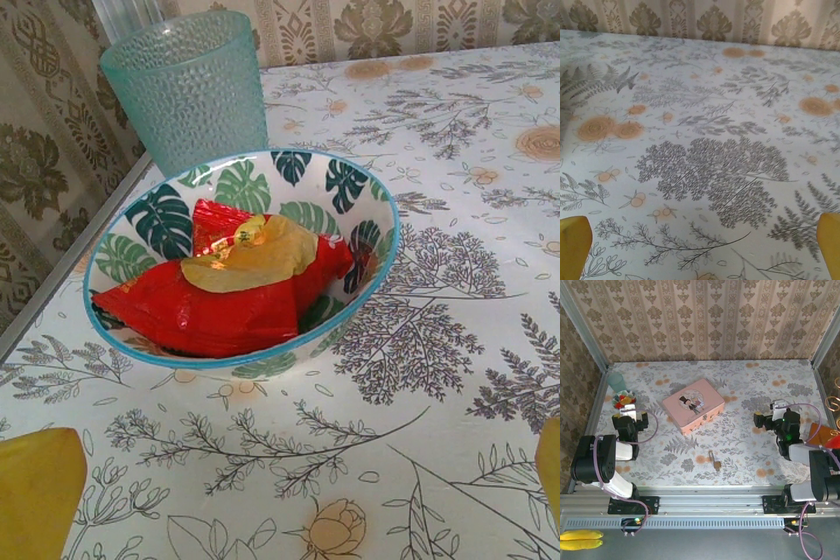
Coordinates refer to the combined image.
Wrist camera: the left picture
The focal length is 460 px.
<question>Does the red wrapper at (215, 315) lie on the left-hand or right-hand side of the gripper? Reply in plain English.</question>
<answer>Relative to the end effector, the red wrapper at (215, 315) falls on the left.</answer>
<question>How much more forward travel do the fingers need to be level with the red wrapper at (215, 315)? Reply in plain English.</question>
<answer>Looking down the gripper's axis, the fingertips are behind the red wrapper at (215, 315) by 6.7 cm.</answer>
